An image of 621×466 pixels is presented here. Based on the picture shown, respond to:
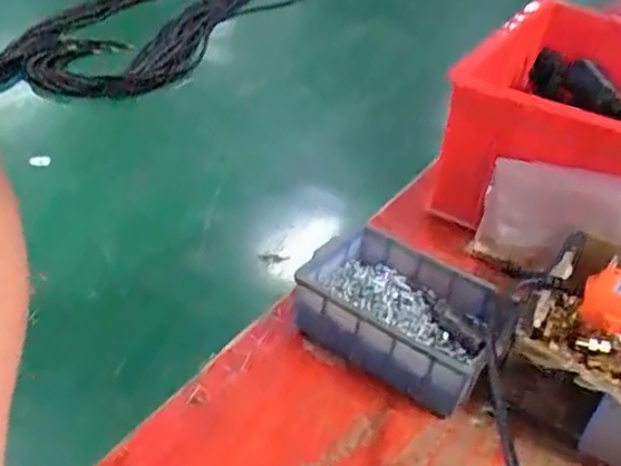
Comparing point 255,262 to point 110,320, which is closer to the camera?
point 110,320

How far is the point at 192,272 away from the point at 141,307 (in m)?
0.151

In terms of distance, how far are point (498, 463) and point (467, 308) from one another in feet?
0.385

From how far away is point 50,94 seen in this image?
101.25 inches

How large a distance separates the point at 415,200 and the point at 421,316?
197 mm

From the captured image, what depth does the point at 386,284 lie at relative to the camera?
0.550m

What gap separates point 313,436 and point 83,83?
247.6 cm

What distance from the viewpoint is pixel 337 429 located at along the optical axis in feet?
1.551

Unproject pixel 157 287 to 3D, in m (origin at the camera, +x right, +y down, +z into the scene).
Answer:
(-0.379, 0.134, 1.750)

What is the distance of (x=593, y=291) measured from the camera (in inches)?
20.29

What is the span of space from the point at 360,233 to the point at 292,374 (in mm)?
133

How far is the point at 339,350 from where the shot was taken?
0.533 metres

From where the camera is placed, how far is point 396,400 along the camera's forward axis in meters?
0.505

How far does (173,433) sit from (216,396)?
3.9cm

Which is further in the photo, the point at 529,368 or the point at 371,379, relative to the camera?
the point at 371,379

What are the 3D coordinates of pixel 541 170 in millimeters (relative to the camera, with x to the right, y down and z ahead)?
(191, -52, 594)

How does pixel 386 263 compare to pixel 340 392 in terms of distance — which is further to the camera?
pixel 386 263

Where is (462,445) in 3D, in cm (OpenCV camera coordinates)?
(10.0, 14.0, 47.1)

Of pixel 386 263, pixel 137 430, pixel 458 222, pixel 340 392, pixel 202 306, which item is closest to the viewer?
pixel 137 430

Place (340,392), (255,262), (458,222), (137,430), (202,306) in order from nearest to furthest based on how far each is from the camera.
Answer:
1. (137,430)
2. (340,392)
3. (458,222)
4. (202,306)
5. (255,262)

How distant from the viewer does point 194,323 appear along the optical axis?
65.87 inches

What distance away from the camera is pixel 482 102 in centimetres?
61.7

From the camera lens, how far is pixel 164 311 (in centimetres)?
170.2
